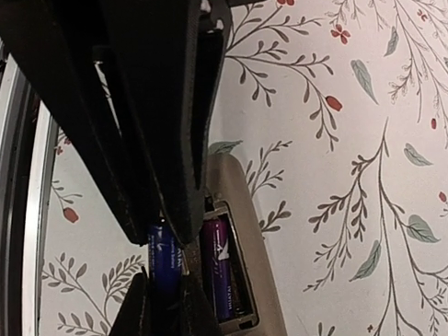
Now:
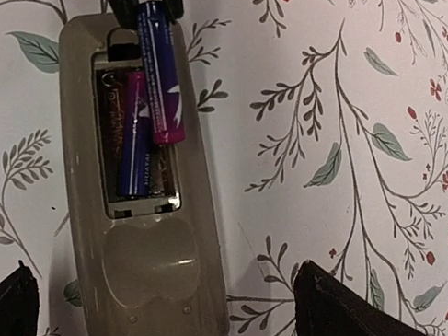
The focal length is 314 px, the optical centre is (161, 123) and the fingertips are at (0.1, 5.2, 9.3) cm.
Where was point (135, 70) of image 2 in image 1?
[211, 220]
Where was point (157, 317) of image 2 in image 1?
out of view
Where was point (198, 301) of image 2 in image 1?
out of view
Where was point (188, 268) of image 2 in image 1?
out of view
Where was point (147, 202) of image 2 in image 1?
[233, 323]
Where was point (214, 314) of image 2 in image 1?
out of view
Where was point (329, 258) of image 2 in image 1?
[367, 332]
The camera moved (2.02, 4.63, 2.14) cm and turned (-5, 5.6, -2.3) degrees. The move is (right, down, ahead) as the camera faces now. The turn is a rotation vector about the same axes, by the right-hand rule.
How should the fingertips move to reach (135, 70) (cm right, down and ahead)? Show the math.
In image 1: (211, 220)
Lens distortion: small
Corrected for the turn = (211, 220) rotated by (5, -5.6, 2.3) degrees = (176, 191)
Parallax in y = 191 - 70 = 121 px
Pixels from centre = 191 - 123 = 68 px
Depth = (focal length * move down - pixels from centre * move ahead) / parallax = (314 * 4.63 - 68 * 2.14) / 121 = (1453.82 - 145.52) / 121 = 1308.3 / 121 = 10.8 cm
Right of the camera = (x - centre x) * depth / focal length = (135 - 161) * 10.8 / 314 = -0.9 cm
Down from the camera = (y - centre y) * depth / focal length = (70 - 123) * 10.8 / 314 = -1.8 cm
From the fingertips = (right, down, depth) - fingertips = (-0.9, -1.8, 10.8) - (0.1, 5.2, 9.3) = (-1.0, -7.0, 1.5) cm
Is that point where the fingertips would close? no
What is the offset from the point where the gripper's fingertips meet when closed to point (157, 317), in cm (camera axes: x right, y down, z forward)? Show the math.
In image 1: out of view, so can't triangulate
Estimated depth: about 8.5 cm
Right of the camera: about -0.1 cm
Down from the camera: about 6.0 cm
From the fingertips = (right, down, depth) - fingertips = (-0.1, 6.0, 8.5) - (0.1, 5.2, 9.3) = (-0.2, 0.8, -0.8) cm
Is that point where the fingertips would close? yes
